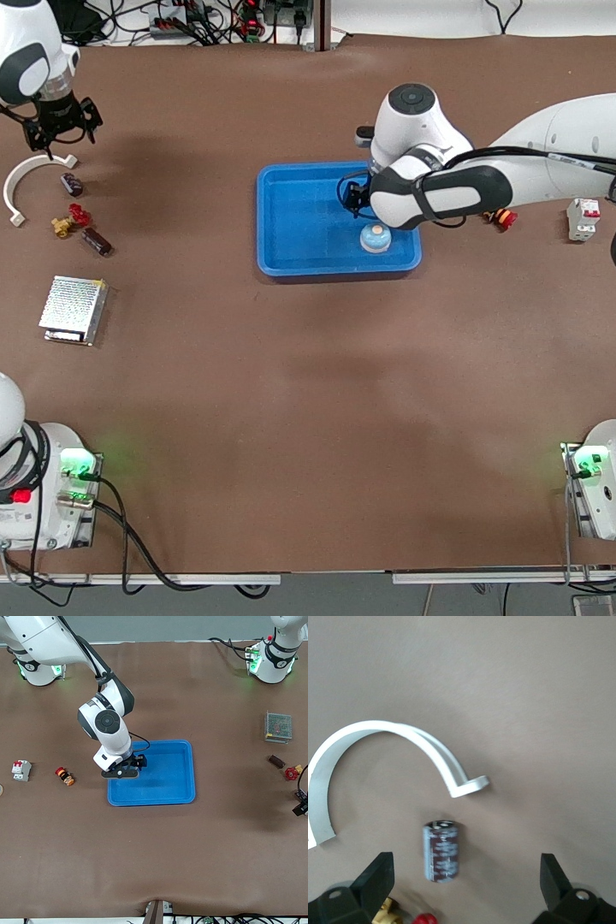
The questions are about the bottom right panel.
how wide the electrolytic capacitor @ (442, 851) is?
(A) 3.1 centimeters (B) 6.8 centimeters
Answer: (A)
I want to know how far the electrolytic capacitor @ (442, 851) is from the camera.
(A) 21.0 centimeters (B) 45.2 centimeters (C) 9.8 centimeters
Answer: (A)
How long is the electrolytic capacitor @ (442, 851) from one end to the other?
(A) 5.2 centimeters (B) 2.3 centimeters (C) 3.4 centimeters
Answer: (A)
